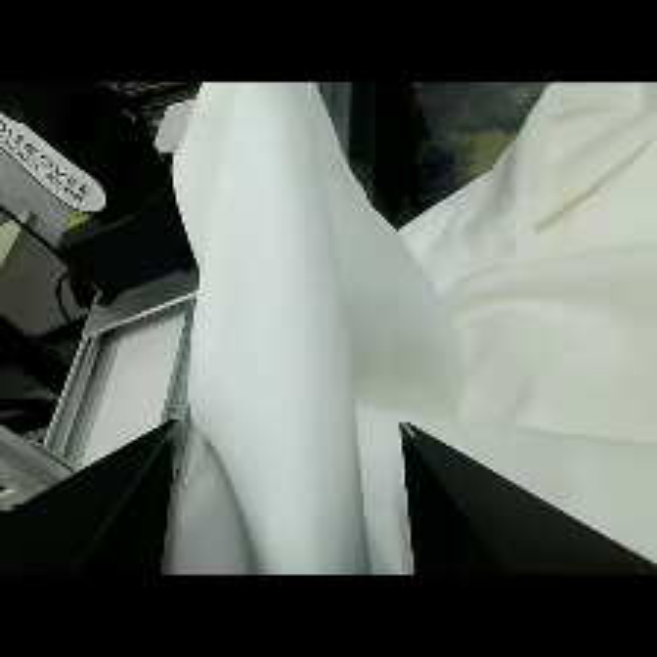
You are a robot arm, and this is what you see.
**depth from camera for the point at (x=514, y=180)
Use inches. No need to be exact. Format: JSON**
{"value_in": 19}

**Is it more than 50 inches from the camera to the point at (x=74, y=394)? Format: JSON**
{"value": false}

**depth from camera for the point at (x=86, y=379)
Use inches. No need to be exact. Format: JSON**
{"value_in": 27}

